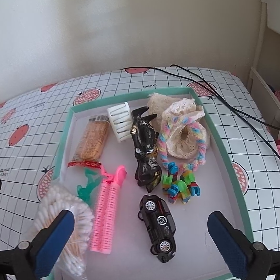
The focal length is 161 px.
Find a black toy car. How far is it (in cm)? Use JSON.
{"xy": [159, 227], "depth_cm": 14.8}
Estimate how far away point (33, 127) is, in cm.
32.0
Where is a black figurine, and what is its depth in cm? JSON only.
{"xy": [146, 147], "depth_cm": 19.2}
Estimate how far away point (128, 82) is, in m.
0.347
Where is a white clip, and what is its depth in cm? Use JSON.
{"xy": [119, 121], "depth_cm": 21.3}
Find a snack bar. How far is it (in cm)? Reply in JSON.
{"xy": [92, 139], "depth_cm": 22.6}
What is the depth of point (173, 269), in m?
0.149
